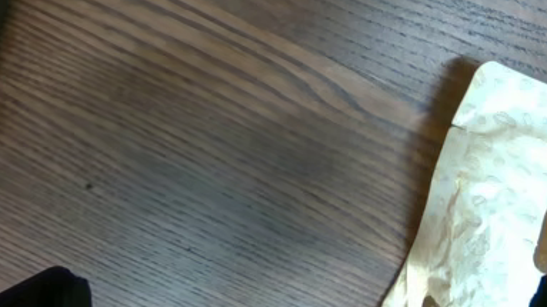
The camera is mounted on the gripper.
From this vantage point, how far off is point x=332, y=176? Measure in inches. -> 8.1 in
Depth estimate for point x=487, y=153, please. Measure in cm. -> 16.8 cm
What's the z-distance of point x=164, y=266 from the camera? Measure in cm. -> 22.3 cm
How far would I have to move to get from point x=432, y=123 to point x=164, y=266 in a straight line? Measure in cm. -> 13.9 cm
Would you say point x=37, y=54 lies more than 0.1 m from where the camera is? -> Yes
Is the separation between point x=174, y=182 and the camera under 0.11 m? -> No
